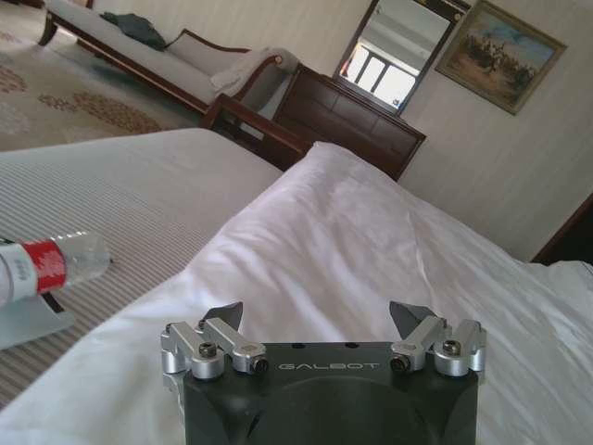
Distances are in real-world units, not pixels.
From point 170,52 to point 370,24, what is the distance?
180.5 cm

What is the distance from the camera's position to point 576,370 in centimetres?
64.3

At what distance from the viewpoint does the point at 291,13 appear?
318.6cm

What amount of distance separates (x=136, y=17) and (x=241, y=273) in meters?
3.53

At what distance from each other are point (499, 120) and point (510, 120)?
90mm

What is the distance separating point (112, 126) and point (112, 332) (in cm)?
224.2

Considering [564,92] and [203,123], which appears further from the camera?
[564,92]

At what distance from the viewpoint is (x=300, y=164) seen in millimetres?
1203

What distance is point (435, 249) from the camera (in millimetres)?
888

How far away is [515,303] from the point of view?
83.0 centimetres

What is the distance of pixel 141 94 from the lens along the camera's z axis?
3.09m

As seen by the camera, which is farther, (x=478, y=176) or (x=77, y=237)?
(x=478, y=176)

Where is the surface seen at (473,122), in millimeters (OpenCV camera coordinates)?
(1547, -924, 3206)

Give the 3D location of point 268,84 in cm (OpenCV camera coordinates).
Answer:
(-24.3, -114.9, 293.4)

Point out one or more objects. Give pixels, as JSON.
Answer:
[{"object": "mirror", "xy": [394, 51]}]

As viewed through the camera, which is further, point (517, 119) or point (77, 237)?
point (517, 119)

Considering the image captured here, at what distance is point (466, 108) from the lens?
318.1cm

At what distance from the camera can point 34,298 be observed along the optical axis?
42.1cm
